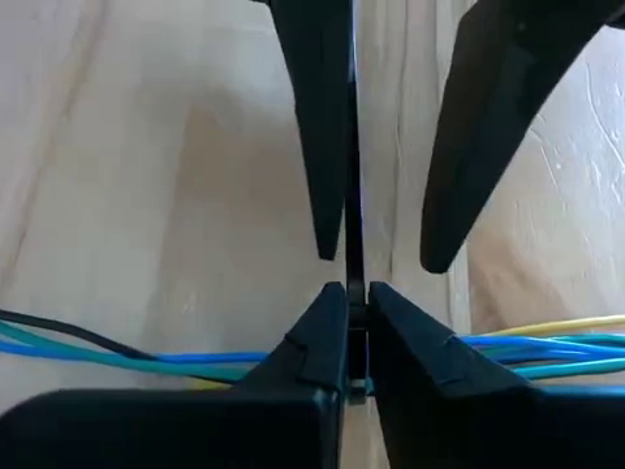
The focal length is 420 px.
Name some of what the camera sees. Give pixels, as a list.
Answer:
- ziptie (354,156)

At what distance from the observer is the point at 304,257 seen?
12.9 cm

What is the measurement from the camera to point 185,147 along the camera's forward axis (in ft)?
0.45

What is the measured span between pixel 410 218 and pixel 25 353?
115 millimetres

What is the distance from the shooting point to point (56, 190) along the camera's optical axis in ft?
0.43

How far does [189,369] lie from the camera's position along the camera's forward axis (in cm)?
11.2

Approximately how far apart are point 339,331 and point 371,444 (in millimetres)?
51

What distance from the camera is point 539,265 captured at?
4.90 inches

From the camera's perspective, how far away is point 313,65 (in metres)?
0.08

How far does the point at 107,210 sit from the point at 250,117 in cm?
5.3

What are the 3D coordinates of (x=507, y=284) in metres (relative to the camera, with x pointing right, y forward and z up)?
(0.057, 0.121, -0.015)

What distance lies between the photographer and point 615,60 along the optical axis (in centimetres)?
15.8

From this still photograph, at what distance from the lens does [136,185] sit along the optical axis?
13.3 cm

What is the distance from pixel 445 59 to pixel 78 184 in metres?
0.13

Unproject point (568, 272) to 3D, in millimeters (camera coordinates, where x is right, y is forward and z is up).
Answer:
(77, 124, -12)
